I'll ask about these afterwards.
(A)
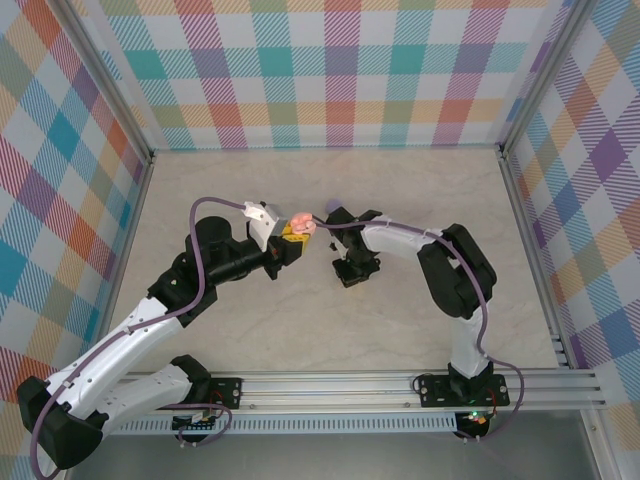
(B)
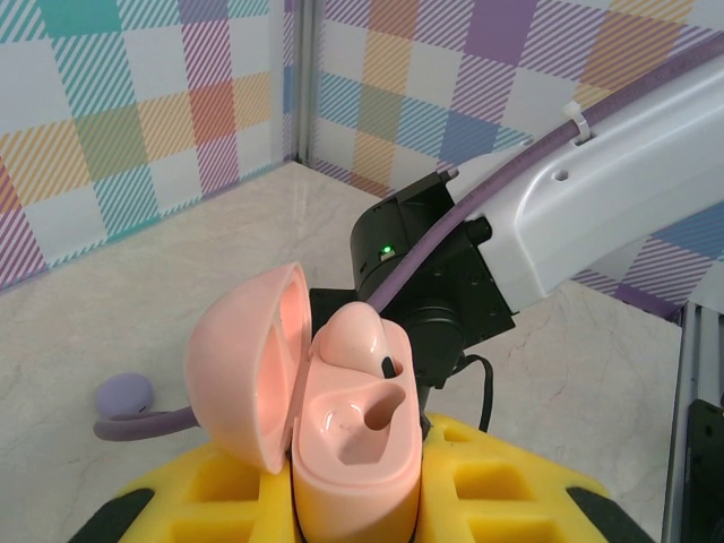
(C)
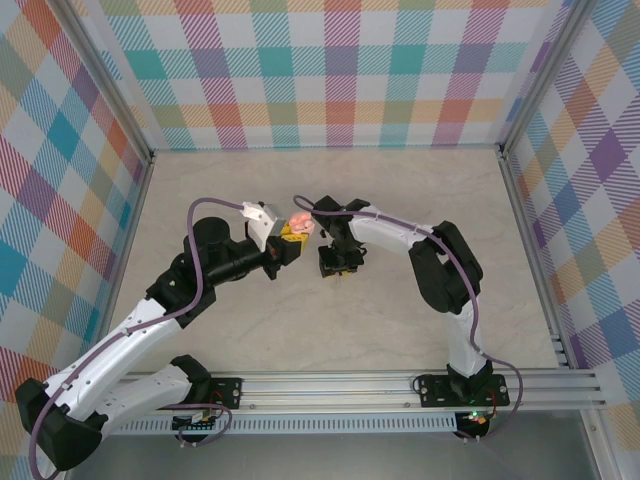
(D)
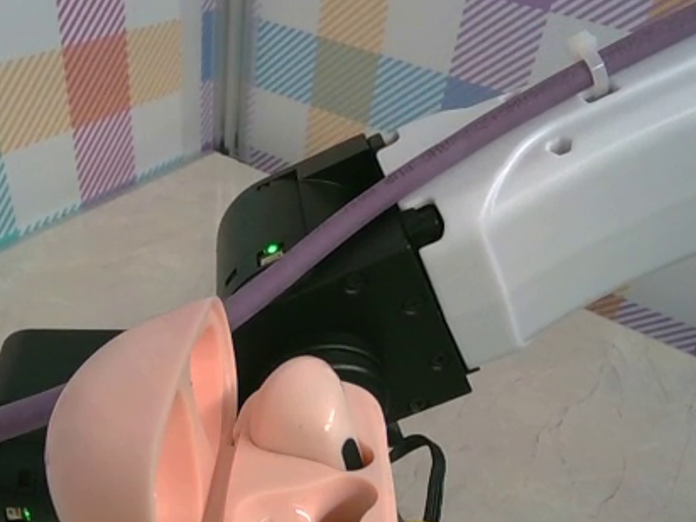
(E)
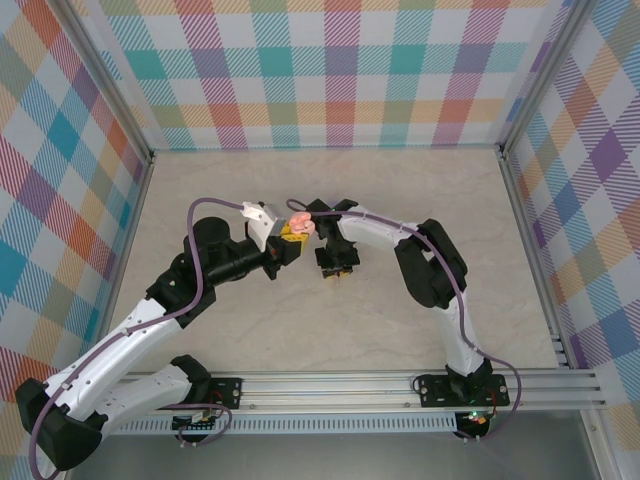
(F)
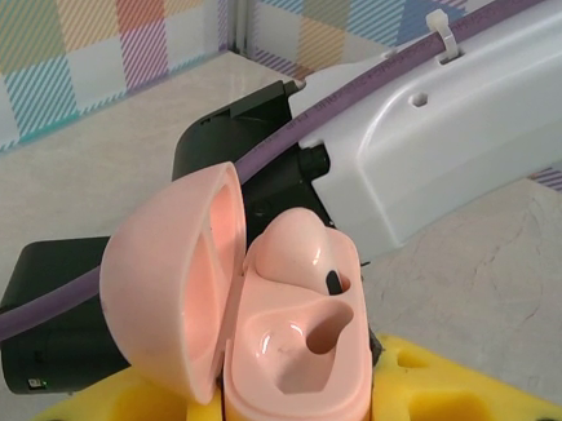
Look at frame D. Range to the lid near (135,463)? It's roughly 2.3 inches from the lens.
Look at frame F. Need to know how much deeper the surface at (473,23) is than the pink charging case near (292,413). Estimated 4.0 inches.
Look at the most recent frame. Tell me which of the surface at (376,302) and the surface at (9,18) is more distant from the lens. Probably the surface at (9,18).
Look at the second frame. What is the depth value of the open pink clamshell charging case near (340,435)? 3.0 inches.
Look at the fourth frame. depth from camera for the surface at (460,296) Maybe 6.9 inches.
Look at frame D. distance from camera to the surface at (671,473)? 20.9 inches from the camera.
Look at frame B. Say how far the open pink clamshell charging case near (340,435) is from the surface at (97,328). Somewhere around 20.2 inches.
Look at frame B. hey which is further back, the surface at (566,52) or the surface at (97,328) The surface at (566,52) sits farther back.
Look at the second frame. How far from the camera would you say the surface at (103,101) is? Estimated at 22.2 inches.
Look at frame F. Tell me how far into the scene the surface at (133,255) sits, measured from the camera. The camera is 2.6 inches from the surface at (133,255).
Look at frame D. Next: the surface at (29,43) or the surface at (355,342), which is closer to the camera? The surface at (355,342), by the look of it.
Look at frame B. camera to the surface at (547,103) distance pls Looks like 25.6 inches.
